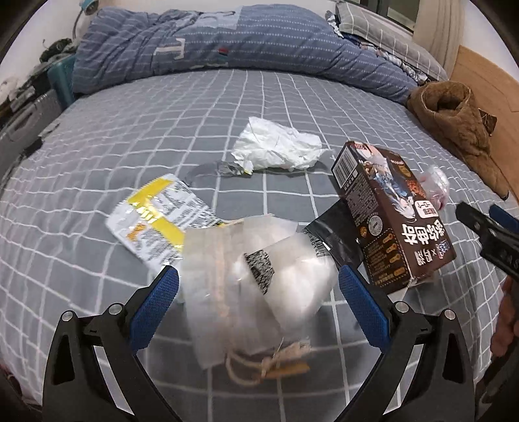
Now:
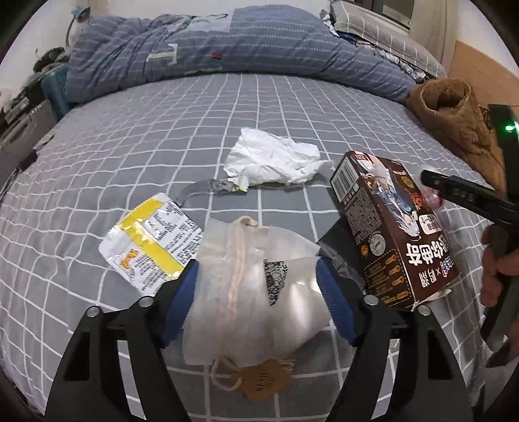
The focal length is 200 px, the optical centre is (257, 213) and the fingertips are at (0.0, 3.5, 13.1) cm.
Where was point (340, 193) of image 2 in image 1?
[341, 180]
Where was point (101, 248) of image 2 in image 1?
[109, 222]
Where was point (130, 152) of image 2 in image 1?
[139, 138]
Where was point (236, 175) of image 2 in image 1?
[243, 159]
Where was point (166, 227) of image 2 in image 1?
[174, 203]
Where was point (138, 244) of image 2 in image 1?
[146, 219]
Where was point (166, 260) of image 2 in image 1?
[173, 232]
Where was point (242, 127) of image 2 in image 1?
[248, 116]
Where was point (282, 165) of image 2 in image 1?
[286, 152]
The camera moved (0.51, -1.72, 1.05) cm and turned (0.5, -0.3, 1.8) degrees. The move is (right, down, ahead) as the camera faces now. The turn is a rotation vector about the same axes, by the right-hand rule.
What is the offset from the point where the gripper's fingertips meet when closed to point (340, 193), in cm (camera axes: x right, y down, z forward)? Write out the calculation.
Match in image 1: (341, 180)
Lens distortion: too large to triangulate
Estimated depth: about 19.0 cm
Right of the camera: about 8.4 cm
Down from the camera: about -2.0 cm
Offset = (right, down, depth) - fingertips = (8.4, -2.0, 19.0) - (0.0, 3.5, 13.1) = (8.4, -5.5, 5.9) cm
Would closing now pinch that exact spot? no
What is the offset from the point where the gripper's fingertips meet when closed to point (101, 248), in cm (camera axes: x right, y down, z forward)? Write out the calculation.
Match in image 1: (109, 222)
Lens distortion: too large to triangulate
Estimated depth: about 13.6 cm
Right of the camera: about -13.9 cm
Down from the camera: about 3.1 cm
Offset = (right, down, depth) - fingertips = (-13.9, 3.1, 13.6) - (0.0, 3.5, 13.1) = (-13.9, -0.4, 0.5) cm
Would closing now pinch that exact spot? no
